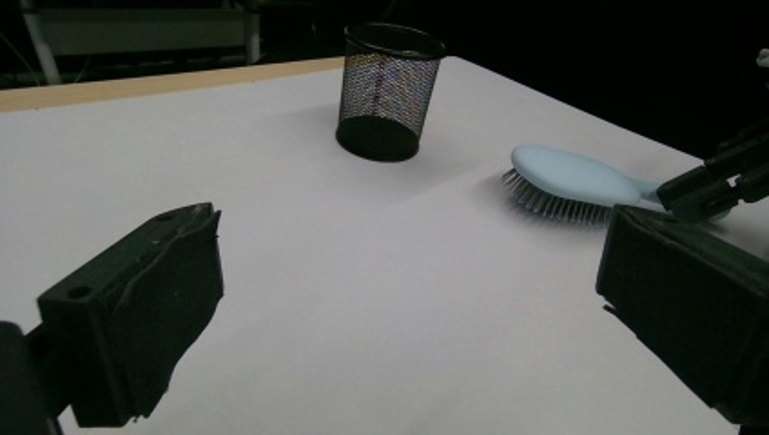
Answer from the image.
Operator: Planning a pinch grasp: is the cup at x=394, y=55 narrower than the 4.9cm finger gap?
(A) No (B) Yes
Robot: A
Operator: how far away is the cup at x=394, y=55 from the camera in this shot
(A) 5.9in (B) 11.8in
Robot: B
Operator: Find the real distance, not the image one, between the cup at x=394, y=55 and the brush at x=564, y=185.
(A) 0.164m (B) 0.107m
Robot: A
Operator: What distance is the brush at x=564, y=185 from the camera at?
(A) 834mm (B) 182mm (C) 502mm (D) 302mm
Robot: D
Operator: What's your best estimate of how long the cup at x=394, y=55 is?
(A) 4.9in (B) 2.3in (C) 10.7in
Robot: A
